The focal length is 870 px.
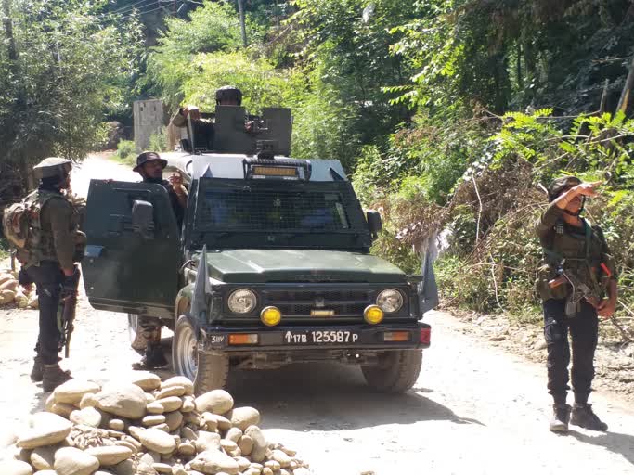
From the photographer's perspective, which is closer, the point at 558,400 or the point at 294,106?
the point at 558,400

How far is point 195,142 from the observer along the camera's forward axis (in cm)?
956

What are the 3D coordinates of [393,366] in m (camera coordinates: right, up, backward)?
(0.63, -1.06, -7.17)

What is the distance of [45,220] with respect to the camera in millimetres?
7384

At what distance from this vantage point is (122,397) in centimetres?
498

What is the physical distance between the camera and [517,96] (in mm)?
14509

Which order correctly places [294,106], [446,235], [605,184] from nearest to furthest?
[605,184] → [446,235] → [294,106]

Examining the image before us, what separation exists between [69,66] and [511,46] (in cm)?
852

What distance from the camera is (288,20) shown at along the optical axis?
78.3 ft

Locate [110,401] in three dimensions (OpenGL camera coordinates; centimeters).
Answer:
(-116, -92, -494)

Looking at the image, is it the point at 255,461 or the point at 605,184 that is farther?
the point at 605,184

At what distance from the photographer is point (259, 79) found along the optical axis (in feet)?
78.6

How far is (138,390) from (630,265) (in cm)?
641

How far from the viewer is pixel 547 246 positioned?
6.45 meters

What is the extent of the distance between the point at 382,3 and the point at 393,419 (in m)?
14.9

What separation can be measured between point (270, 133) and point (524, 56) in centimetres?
761

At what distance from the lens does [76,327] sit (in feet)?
34.6

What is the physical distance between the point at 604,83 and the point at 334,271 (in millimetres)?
7665

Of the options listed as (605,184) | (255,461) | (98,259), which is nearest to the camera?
(255,461)

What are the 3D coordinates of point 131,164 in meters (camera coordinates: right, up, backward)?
(-8.26, 3.24, -38.92)

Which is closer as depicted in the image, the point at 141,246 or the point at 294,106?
the point at 141,246

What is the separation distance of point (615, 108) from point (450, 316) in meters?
4.34

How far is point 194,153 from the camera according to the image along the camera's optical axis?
909cm
